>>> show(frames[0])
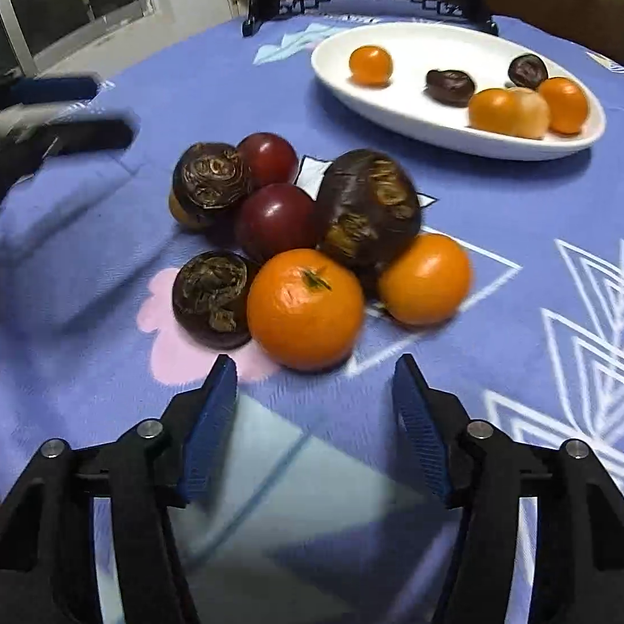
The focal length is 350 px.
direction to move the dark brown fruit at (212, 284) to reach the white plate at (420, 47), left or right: right
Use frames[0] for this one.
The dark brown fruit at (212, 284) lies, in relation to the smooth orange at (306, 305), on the left side of it in the image.
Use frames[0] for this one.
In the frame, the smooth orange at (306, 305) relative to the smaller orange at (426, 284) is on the left.
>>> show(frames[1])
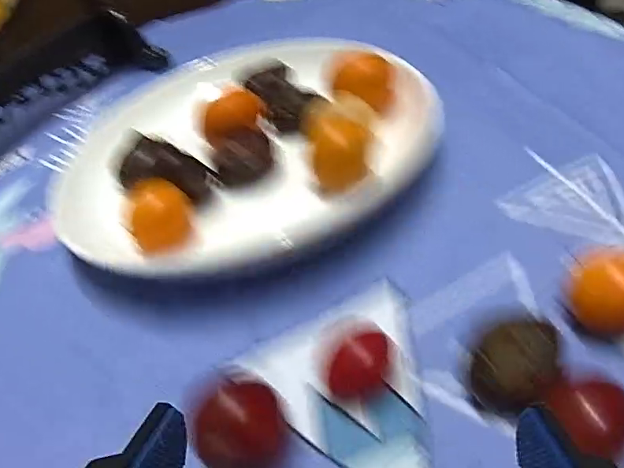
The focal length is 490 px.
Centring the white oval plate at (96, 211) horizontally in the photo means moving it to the right.
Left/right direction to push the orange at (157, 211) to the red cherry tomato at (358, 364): right.
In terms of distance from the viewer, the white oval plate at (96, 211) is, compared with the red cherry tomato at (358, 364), farther.
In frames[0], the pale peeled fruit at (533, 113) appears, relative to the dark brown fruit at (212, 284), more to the right.
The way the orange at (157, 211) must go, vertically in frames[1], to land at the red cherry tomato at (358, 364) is down.
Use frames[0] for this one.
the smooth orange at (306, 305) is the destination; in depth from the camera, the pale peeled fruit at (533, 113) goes closer
